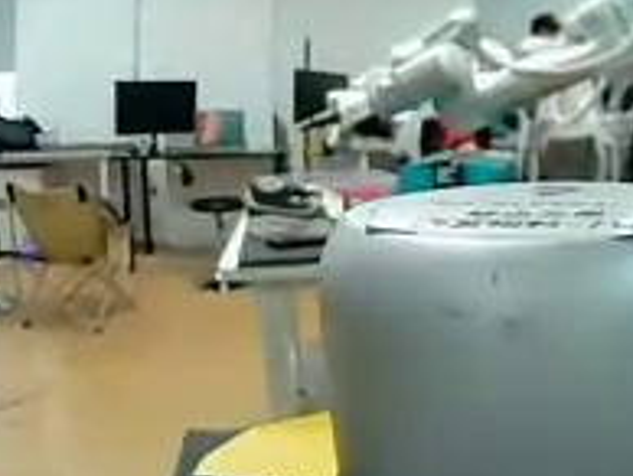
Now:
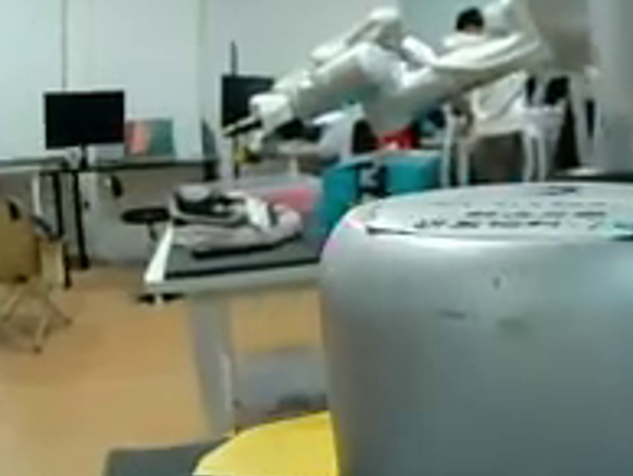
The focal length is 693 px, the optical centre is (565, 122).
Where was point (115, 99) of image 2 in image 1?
[187, 89]
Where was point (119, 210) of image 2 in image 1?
[188, 198]
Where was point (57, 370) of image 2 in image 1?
[118, 350]
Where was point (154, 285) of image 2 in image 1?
[225, 272]
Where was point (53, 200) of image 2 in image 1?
[121, 185]
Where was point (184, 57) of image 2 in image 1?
[257, 50]
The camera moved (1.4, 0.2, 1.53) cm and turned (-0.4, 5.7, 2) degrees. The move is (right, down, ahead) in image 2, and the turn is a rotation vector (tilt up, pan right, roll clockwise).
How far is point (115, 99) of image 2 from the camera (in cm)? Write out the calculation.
Match in image 1: (187, 89)
Lens distortion: too large to triangulate
Depth by eye ≈ 381.0 cm
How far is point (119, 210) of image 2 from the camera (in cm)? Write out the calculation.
Match in image 1: (188, 198)
Lens distortion: too large to triangulate
Depth by eye ≈ 391.6 cm
